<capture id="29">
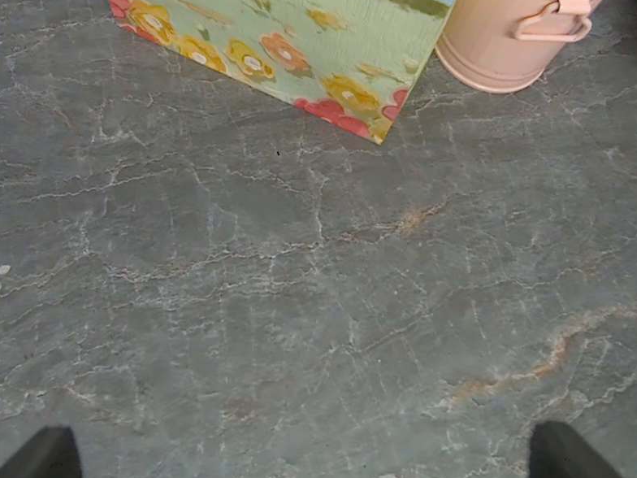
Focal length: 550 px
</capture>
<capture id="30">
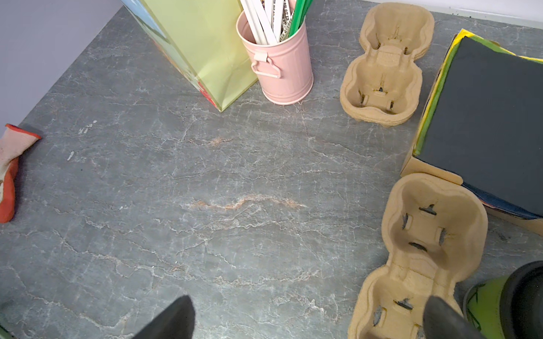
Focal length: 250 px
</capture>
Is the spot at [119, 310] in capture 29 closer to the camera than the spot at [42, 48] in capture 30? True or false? True.
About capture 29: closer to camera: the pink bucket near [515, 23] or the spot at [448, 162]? The pink bucket near [515, 23].
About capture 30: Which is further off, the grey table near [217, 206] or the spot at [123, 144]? The spot at [123, 144].
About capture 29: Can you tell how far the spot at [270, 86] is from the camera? 14.6 inches.
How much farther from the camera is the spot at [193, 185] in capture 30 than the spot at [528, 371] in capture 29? 2.2 inches.
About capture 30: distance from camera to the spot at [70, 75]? 23.4 inches.
